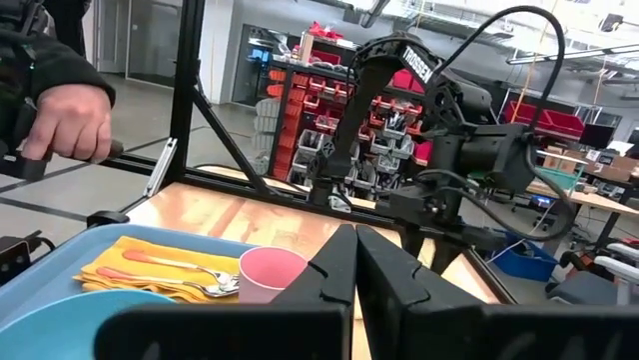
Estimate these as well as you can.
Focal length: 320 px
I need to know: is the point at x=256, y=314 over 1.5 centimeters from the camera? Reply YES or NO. YES
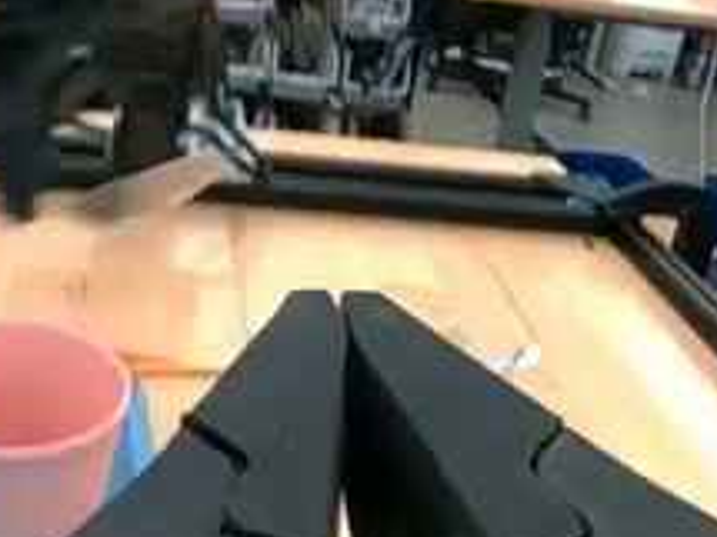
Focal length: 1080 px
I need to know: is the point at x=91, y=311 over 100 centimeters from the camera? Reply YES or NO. NO
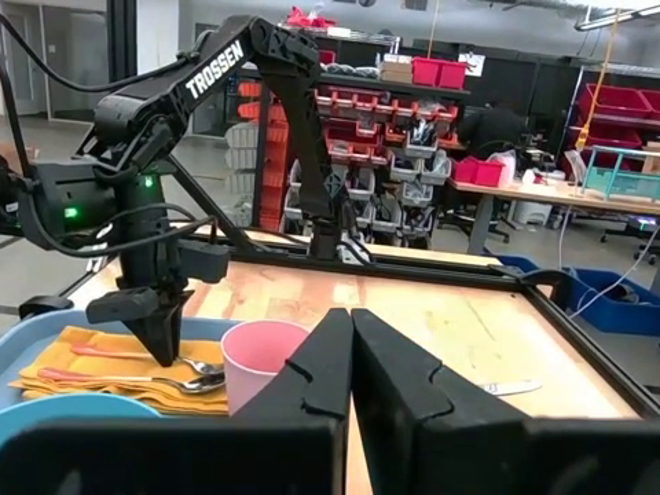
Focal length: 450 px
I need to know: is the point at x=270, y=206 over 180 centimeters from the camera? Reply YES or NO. YES
